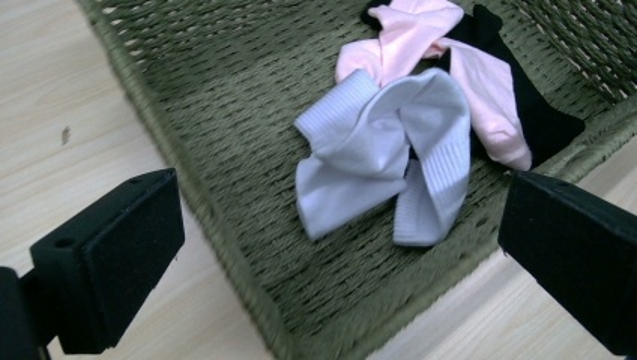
which one closer to camera, the black sock @ (544, 125) or the white socks @ (383, 147)?
A) the black sock
B) the white socks
B
The pink socks @ (481, 92) — depth?
A) 415 mm
B) 1000 mm
C) 644 mm
D) 267 mm
D
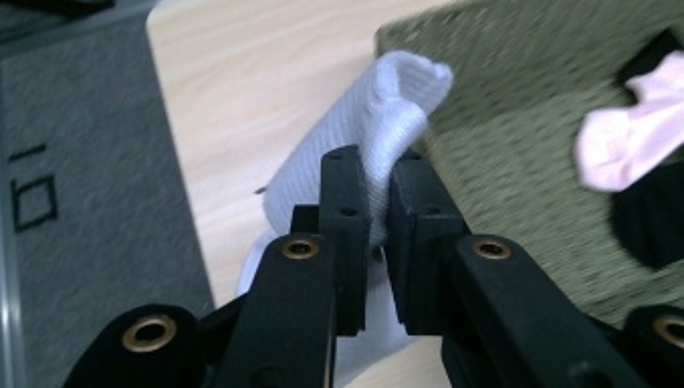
which one closer to camera, the woven basket @ (537, 71) or the point at (21, 279)?
A) the woven basket @ (537, 71)
B) the point at (21, 279)
A
The point at (448, 136) — depth?
A) 1527 mm
B) 763 mm
C) 381 mm
D) 3057 mm
C
